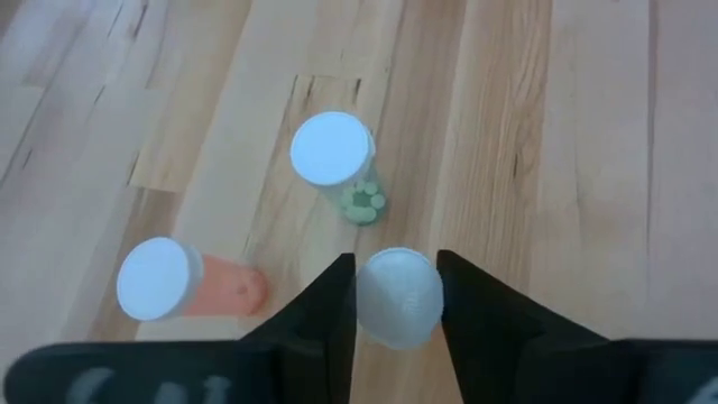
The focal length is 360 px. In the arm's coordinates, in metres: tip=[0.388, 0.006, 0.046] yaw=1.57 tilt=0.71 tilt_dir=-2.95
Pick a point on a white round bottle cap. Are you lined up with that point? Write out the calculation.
White round bottle cap: at (399, 294)
Where the gripper would land, going straight down: (395, 269)
Error right in the picture: about 0.002 m
Error up in the picture: about -0.009 m
Picture right, in the arm's axes = (cos(yaw), sin(yaw)) = (cos(1.57), sin(1.57)) = (0.001, 1.000)
Picture up, in the arm's axes = (-sin(yaw), cos(yaw)) = (-1.000, 0.001)
Move = error right * picture right + error up * picture up = 0.002 * (0.001, 1.000) + (-0.009) * (-1.000, 0.001) = (0.009, 0.002) m
New position = tip + move = (0.388, 0.006) + (0.009, 0.002) = (0.397, 0.008) m
Length of the move = sqrt(0.009^2 + 0.002^2) = 0.009 m
Lined up (within 0.02 m)? 0.009 < 0.02, so yes
